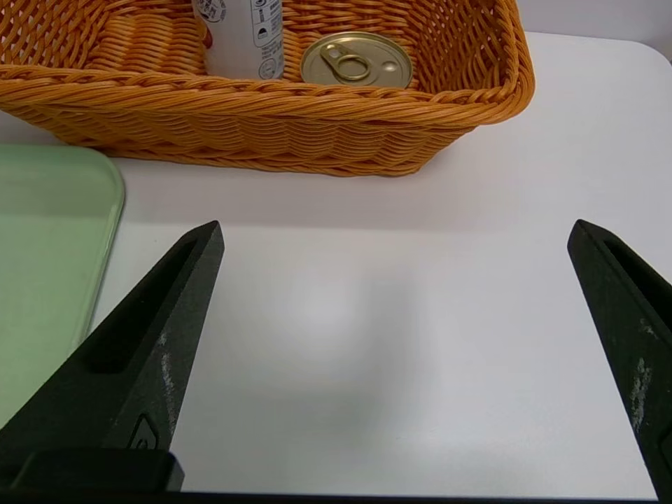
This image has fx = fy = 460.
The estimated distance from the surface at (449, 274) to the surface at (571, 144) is 15.8 centimeters.
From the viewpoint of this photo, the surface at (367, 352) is 24.0 centimeters away.
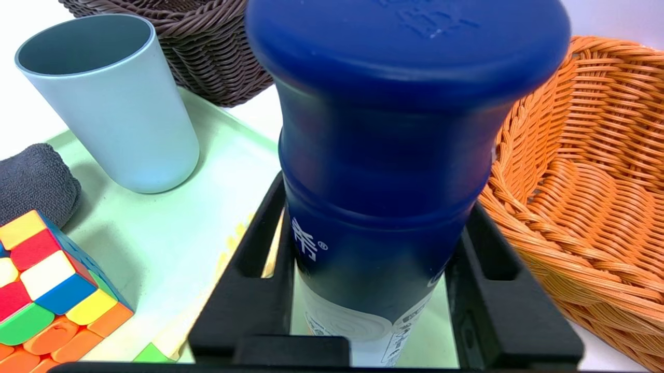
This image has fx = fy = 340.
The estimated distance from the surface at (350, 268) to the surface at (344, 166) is 3.5 centimeters.
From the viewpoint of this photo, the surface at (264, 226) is 10.6 centimeters away.
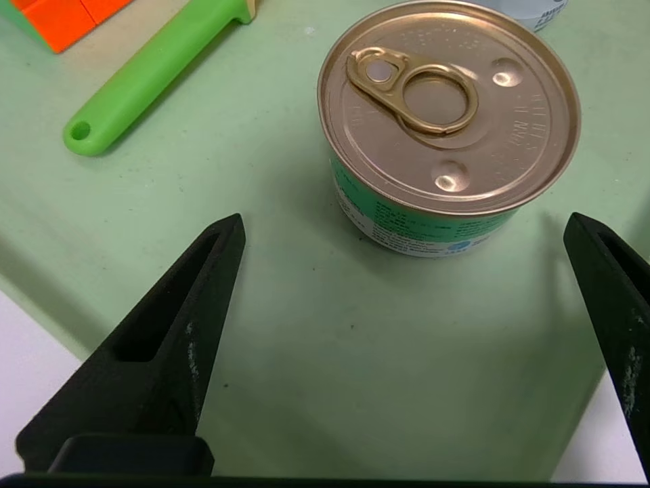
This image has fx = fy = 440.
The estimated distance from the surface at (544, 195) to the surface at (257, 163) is 10.0 centimeters.
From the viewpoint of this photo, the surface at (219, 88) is 16.6 centimeters away.
